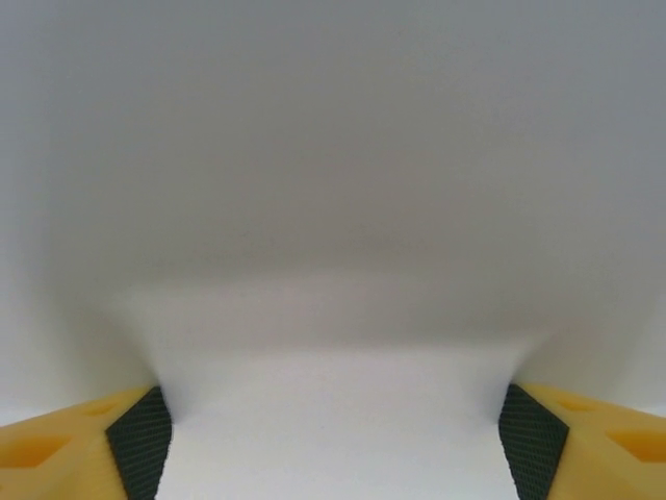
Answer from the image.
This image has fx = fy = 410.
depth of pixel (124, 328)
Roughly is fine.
82mm.

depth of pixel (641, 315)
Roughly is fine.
80mm.

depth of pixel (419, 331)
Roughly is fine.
83mm.

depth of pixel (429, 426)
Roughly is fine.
96mm.

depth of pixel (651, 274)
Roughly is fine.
76mm.

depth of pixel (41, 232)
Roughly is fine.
72mm.

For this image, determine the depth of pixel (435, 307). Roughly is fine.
80mm.

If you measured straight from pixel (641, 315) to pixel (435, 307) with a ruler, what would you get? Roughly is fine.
41mm.

